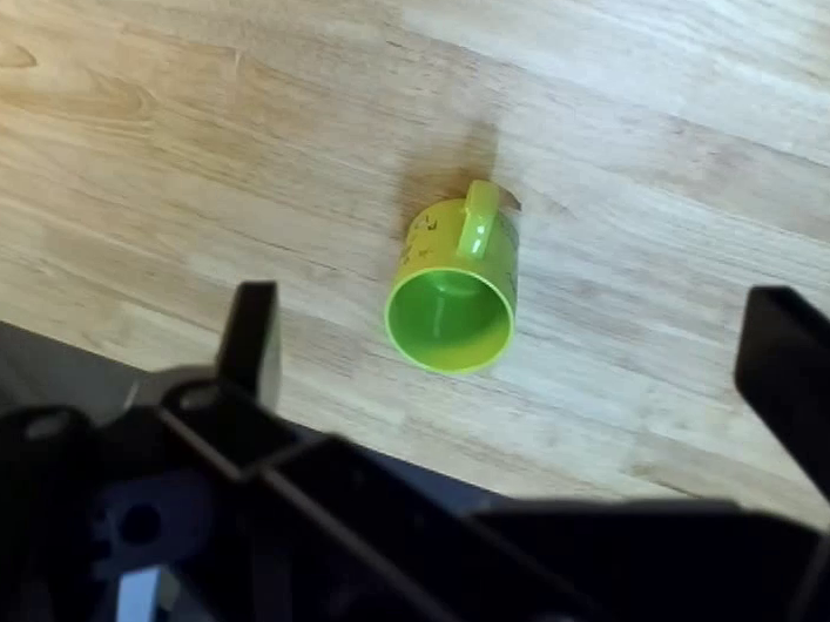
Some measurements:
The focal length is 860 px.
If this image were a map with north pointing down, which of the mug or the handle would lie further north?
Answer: the mug
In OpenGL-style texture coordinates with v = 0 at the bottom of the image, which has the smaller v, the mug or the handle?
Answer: the mug
